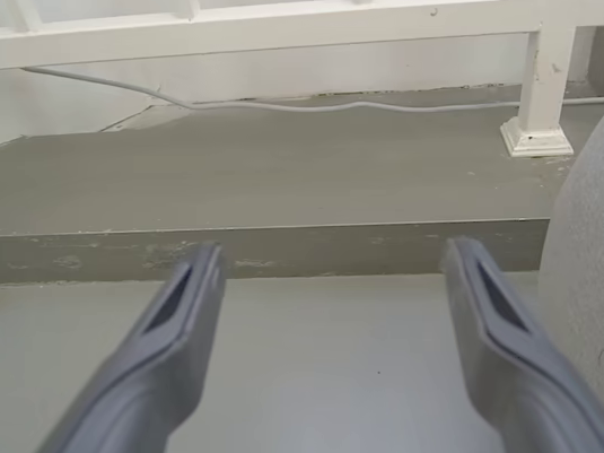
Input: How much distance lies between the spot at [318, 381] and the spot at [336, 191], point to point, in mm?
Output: roughly 222 mm
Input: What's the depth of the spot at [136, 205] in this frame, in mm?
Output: roughly 667 mm
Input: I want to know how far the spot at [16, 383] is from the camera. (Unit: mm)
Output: roughly 569 mm
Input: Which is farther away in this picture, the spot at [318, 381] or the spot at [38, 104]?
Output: the spot at [38, 104]
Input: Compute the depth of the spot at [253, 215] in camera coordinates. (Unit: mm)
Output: roughly 624 mm
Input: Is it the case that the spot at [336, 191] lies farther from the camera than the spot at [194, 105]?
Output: no
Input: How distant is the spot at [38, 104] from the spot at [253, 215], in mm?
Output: roughly 458 mm
